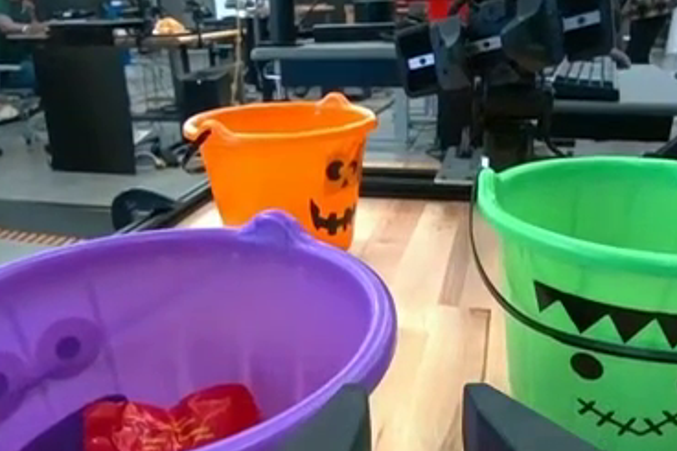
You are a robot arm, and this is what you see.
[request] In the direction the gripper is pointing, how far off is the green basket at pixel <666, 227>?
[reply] Roughly 26.3 cm
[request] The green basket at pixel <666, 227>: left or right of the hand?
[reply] Right
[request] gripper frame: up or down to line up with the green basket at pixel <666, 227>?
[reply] Down
